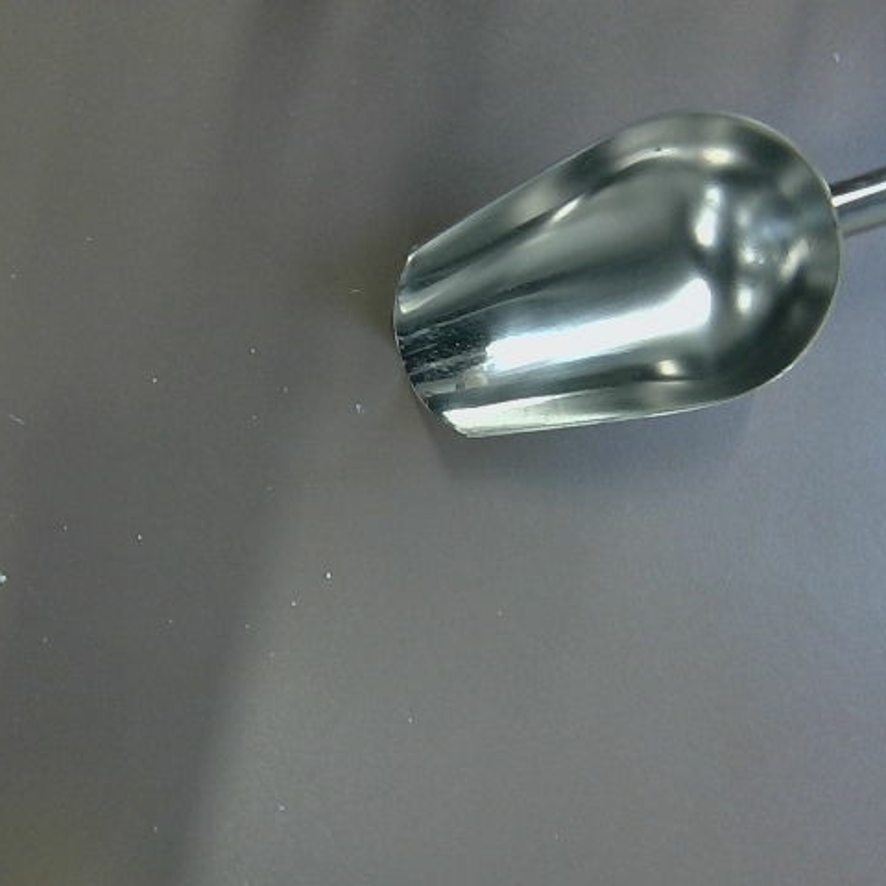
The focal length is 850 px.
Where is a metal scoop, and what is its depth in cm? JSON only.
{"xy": [654, 277], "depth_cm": 29.5}
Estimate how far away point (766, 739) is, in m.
0.32
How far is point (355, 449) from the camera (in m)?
0.32
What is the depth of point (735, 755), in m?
0.32
